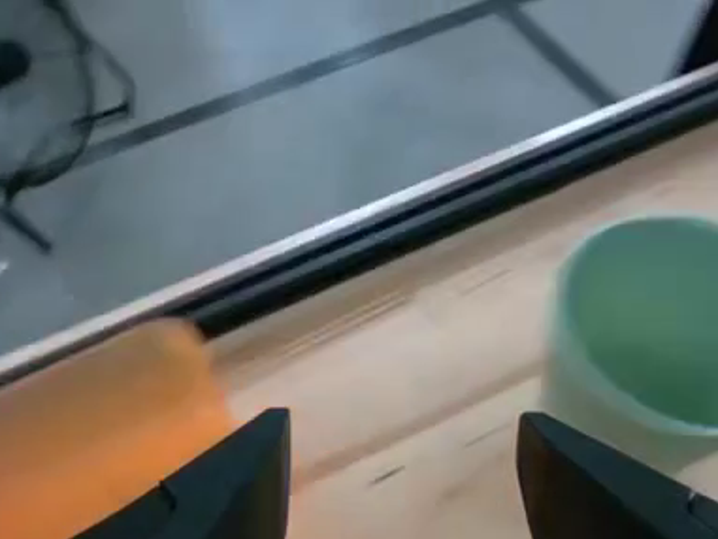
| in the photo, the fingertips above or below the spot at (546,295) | below |
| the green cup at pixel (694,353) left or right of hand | right |
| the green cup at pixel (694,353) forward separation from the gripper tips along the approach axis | 12.7 centimeters |
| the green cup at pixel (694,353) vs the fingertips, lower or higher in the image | higher |
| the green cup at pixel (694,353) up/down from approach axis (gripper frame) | 3.0 centimeters down |
